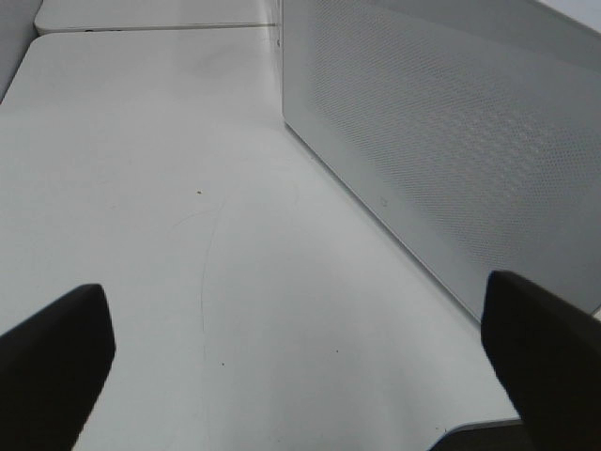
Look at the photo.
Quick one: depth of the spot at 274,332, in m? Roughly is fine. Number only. 0.38
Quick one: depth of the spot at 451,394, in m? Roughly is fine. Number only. 0.35
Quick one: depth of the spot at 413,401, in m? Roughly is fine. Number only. 0.35
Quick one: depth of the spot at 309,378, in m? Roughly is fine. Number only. 0.36
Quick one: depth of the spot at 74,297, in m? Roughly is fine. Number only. 0.11
